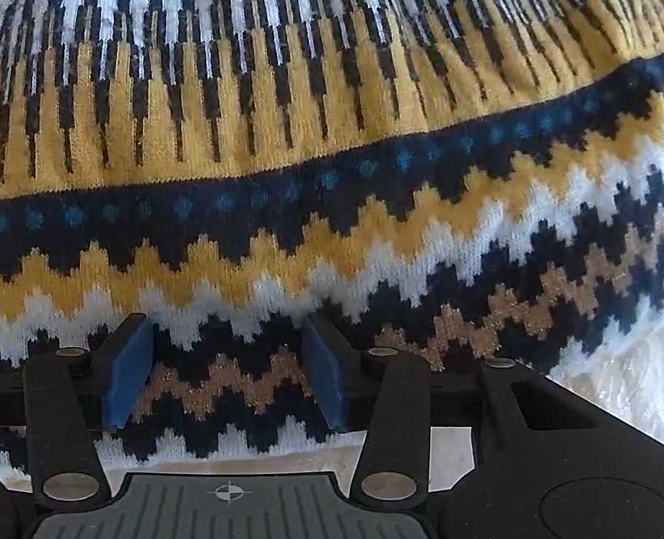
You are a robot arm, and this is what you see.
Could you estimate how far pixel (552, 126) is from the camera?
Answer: That's 16.5 cm.
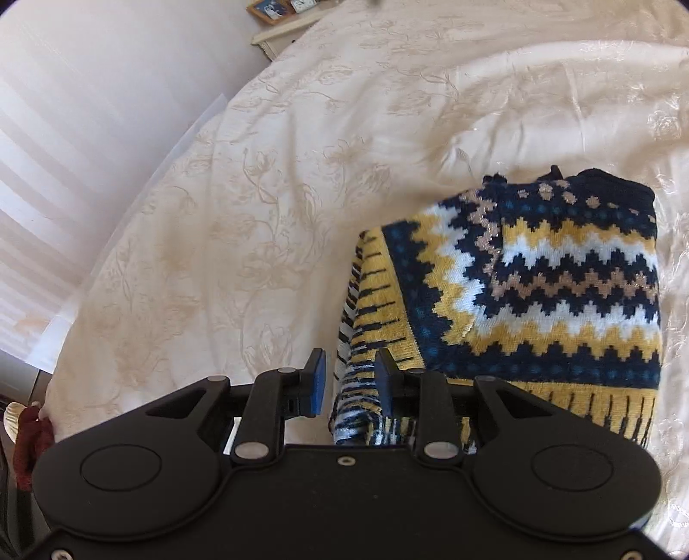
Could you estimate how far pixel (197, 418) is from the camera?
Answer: That's 6.5 cm.
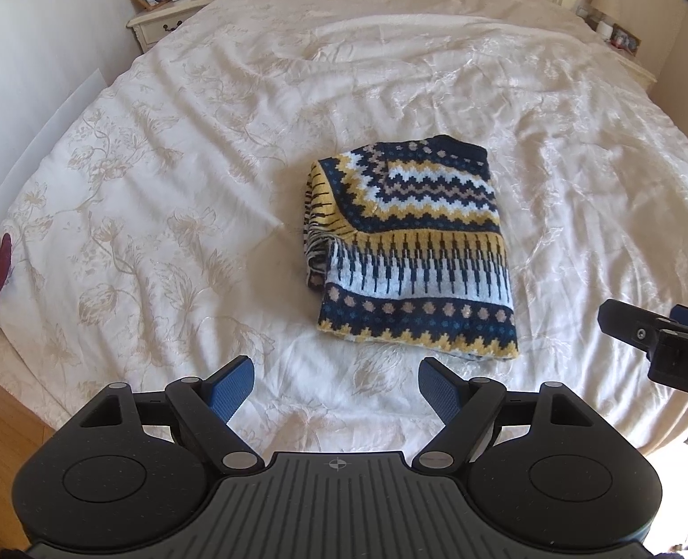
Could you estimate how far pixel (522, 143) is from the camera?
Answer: That's 44.9 cm.
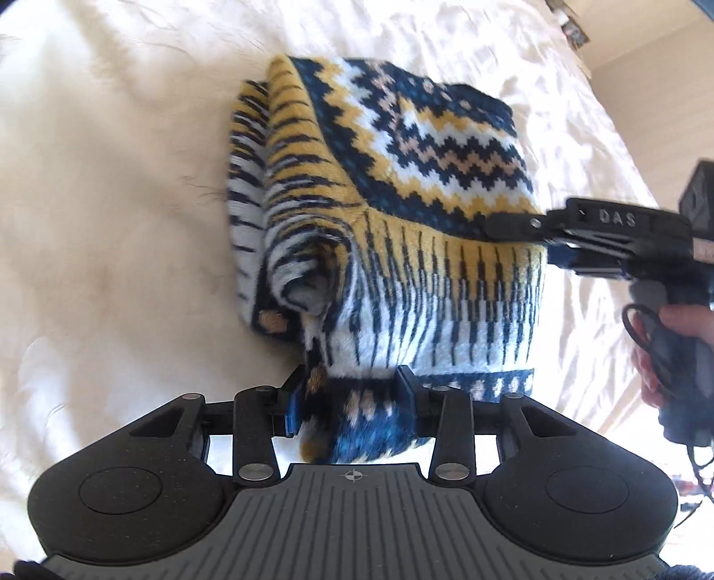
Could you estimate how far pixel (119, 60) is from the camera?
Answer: That's 11.3 cm.
